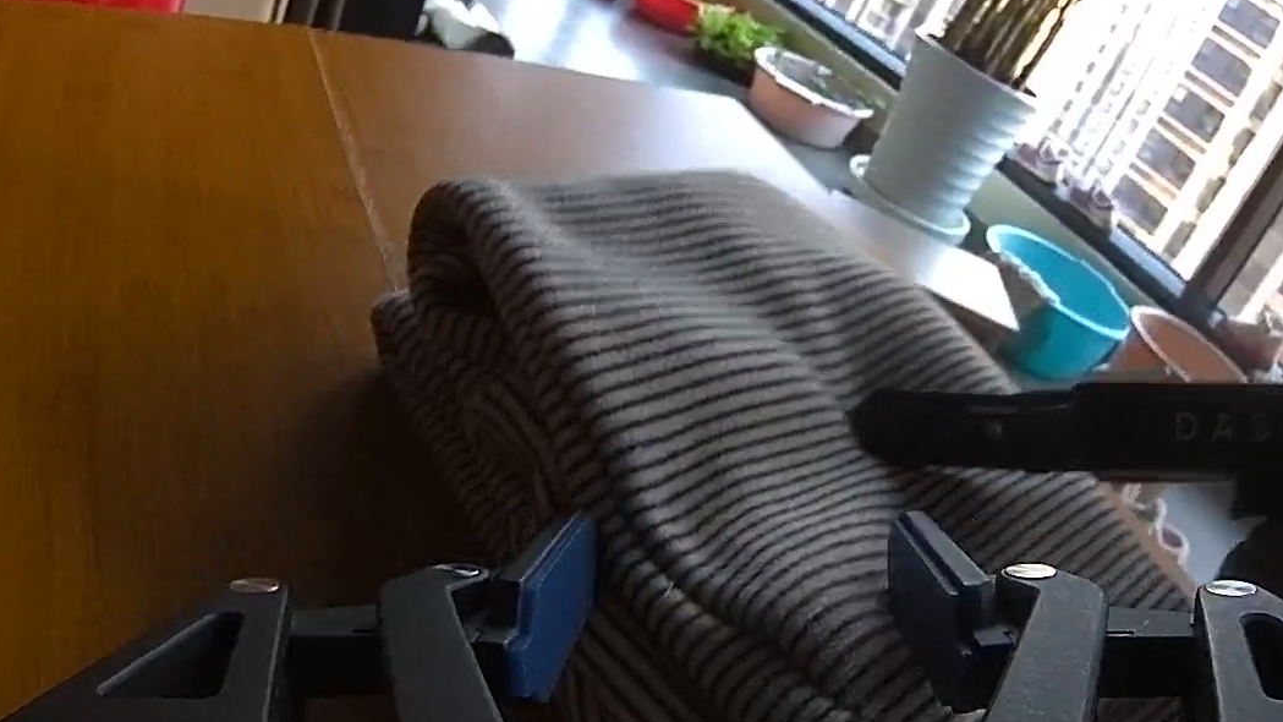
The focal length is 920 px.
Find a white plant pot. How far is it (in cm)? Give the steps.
Pixel: (952, 129)
Opposite edges: (890, 109), (991, 170)
Span in pixels = sqrt((991 - 890)^2 + (170 - 109)^2) = 118 px
Actual span ≈ 26.2 cm
Distance from the camera = focal length * actual span / span in pixels = 920 * 26.2 / 118 = 204.3 cm
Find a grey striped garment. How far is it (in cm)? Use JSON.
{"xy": [652, 355], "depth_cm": 16.5}
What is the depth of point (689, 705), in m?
0.128
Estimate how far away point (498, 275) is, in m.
0.170
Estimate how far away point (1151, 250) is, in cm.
202.2
